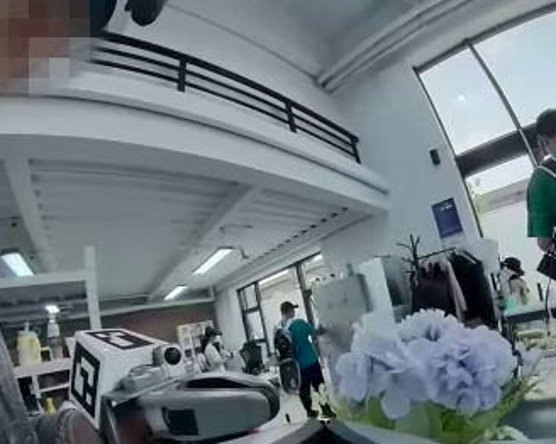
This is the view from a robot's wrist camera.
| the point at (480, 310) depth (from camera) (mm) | 2020 |
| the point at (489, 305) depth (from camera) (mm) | 1967 |
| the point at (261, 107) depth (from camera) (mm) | 3013 |
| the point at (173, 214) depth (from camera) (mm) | 3113 |
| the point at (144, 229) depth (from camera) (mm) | 3242 |
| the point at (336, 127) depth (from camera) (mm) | 3756 |
